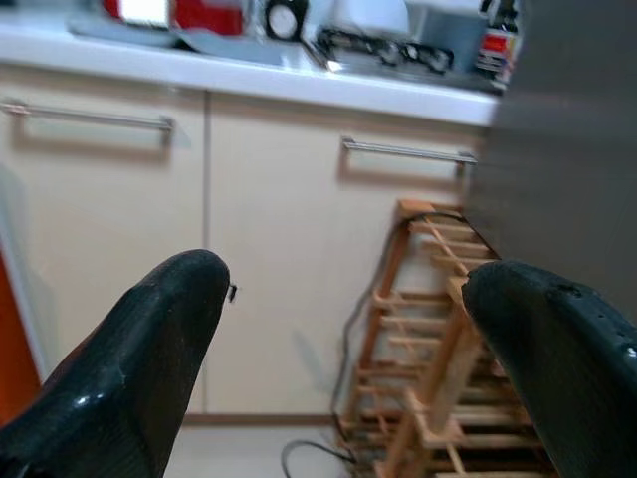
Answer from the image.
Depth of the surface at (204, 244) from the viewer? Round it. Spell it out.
Sixty-six centimetres
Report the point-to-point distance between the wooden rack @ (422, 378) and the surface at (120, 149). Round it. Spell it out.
Fifty-two centimetres
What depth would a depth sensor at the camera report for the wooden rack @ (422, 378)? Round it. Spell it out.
Fifty-three centimetres
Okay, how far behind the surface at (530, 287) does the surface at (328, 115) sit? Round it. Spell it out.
Forty-nine centimetres
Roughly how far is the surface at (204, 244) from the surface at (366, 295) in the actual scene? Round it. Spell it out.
Thirty-one centimetres
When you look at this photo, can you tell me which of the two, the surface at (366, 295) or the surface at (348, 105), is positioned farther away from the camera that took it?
The surface at (366, 295)
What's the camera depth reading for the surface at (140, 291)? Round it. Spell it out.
Seven centimetres
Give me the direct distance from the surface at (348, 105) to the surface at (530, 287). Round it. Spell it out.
Fifty-one centimetres
